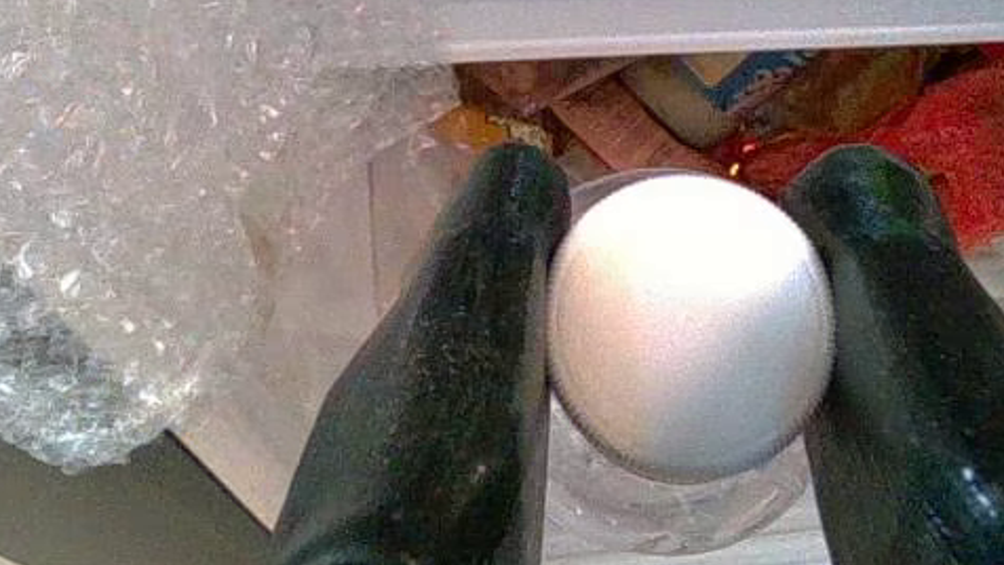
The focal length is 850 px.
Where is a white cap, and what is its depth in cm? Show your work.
Position in the image: (690, 304)
Opposite edges: (690, 176), (690, 481)
Size in pixels = 481 - 176 = 305 px
Real size ≈ 2.9 cm
Distance = focal length · real size / size in pixels = 850 · 2.9 / 305 = 8.1 cm
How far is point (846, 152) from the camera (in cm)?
9.5
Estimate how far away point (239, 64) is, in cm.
17.9
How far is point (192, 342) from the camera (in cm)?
18.7
